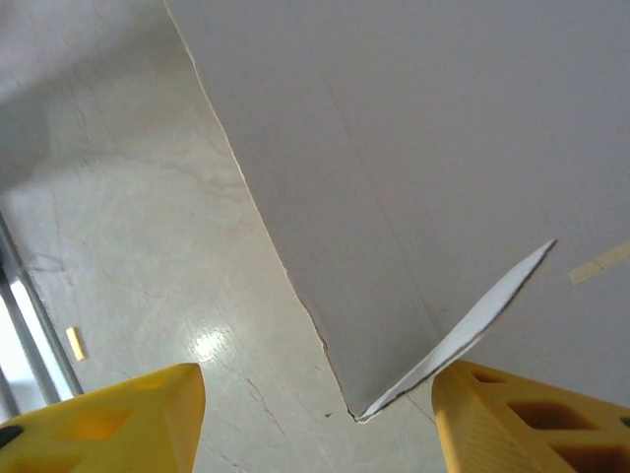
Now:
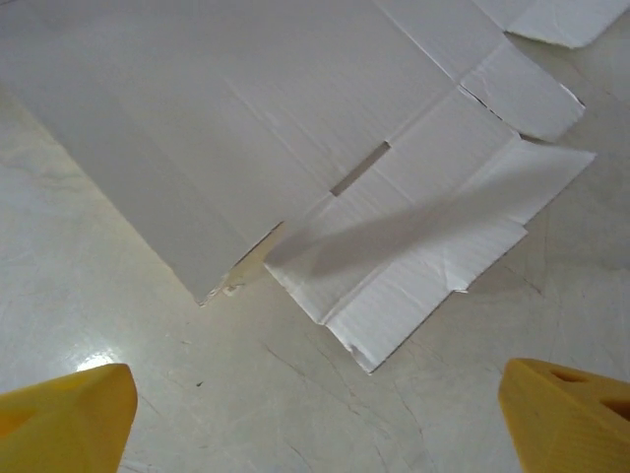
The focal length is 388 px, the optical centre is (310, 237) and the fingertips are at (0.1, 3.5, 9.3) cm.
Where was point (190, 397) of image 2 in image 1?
[317, 426]
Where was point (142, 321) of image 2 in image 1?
[279, 337]
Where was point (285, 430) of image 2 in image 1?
out of view
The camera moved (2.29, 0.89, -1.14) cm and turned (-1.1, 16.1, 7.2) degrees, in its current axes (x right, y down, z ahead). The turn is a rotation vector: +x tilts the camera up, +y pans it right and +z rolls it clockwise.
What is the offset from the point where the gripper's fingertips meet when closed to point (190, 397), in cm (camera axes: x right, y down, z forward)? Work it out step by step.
Same point in image 1: (317, 426)
Lens distortion: small
Corrected for the turn = (317, 426) rotated by (1.1, -16.1, -7.2) degrees = (230, 426)
Shift in x = 230 - 190 = 40 px
Pixels from centre = 230 - 310 = -80 px
Depth = (focal length * move right - pixels from centre * move ahead) / shift = (388 * 2.29 - (-80) * (-1.14)) / 40 = (888.52 - 91.2) / 40 = 797.32 / 40 = 19.9 cm
Right of the camera = (x - centre x) * depth / focal length = (190 - 310) * 19.9 / 388 = -6.2 cm
Down from the camera = (y - centre y) * depth / focal length = (397 - 237) * 19.9 / 388 = 8.2 cm
From the fingertips = (right, down, depth) - fingertips = (-6.2, 8.2, 19.9) - (0.1, 3.5, 9.3) = (-6.3, 4.7, 10.6) cm
Would the fingertips close on that exact spot? no
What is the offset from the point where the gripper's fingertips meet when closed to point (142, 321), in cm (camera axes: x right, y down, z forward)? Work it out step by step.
Same point in image 1: (279, 337)
Lens distortion: small
Corrected for the turn = (279, 337) rotated by (1.1, -16.1, -7.2) degrees = (178, 345)
Shift in x = 178 - 142 = 36 px
Pixels from centre = 178 - 310 = -132 px
Depth = (focal length * move right - pixels from centre * move ahead) / shift = (388 * 2.29 - (-132) * (-1.14)) / 36 = (888.52 - 150.48) / 36 = 738.04 / 36 = 20.5 cm
Right of the camera = (x - centre x) * depth / focal length = (142 - 310) * 20.5 / 388 = -8.9 cm
Down from the camera = (y - centre y) * depth / focal length = (321 - 237) * 20.5 / 388 = 4.4 cm
From the fingertips = (right, down, depth) - fingertips = (-8.9, 4.4, 20.5) - (0.1, 3.5, 9.3) = (-9.0, 0.9, 11.2) cm
Would the fingertips close on that exact spot? no
